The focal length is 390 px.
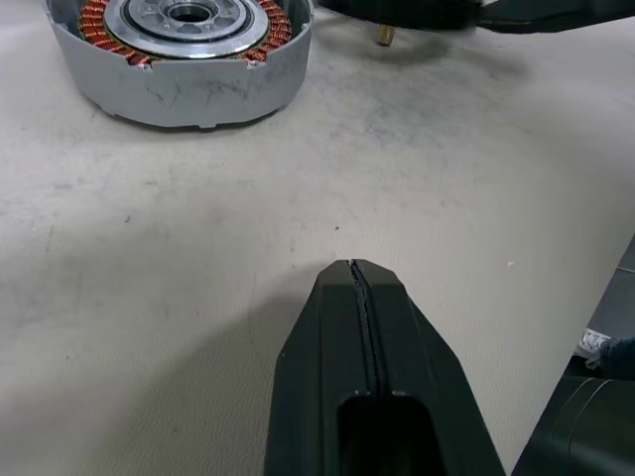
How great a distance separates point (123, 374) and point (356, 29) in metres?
0.190

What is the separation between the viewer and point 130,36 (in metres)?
0.124

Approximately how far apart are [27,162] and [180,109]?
1.93 inches

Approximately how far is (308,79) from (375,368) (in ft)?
0.456

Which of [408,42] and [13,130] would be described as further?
[408,42]

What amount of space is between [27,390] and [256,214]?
0.231 ft

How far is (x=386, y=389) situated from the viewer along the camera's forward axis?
5.8 centimetres

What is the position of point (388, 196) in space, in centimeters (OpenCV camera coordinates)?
(2.4, -1.5, 13.4)

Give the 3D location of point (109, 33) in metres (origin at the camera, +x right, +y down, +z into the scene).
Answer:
(-0.068, -0.067, 0.125)

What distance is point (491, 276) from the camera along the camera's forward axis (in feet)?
0.397

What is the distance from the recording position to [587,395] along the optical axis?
0.924ft

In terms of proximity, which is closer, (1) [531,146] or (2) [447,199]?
(2) [447,199]

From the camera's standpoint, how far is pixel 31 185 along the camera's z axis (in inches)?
4.49

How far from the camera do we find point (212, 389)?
89 mm

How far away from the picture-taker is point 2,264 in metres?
0.099

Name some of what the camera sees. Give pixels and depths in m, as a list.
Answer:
- housing (178, 49): 0.124 m

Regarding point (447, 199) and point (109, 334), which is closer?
point (109, 334)

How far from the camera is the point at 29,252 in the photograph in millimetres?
102
